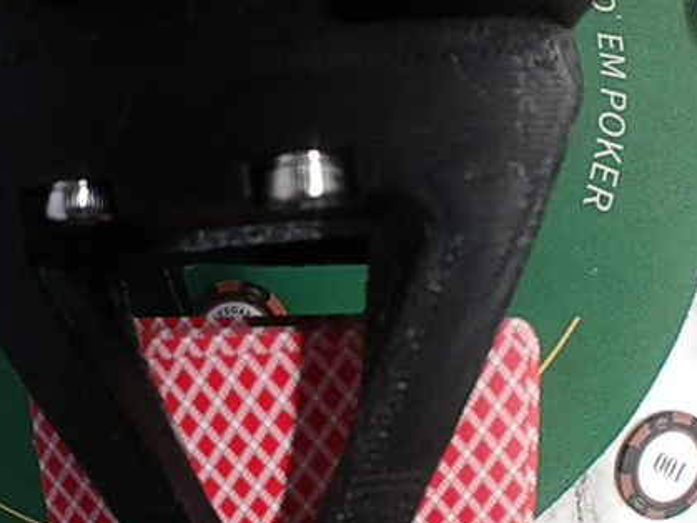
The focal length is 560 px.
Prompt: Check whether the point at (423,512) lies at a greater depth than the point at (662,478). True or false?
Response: false

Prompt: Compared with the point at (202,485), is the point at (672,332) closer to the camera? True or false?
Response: false

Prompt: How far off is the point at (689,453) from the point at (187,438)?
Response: approximately 18.8 cm

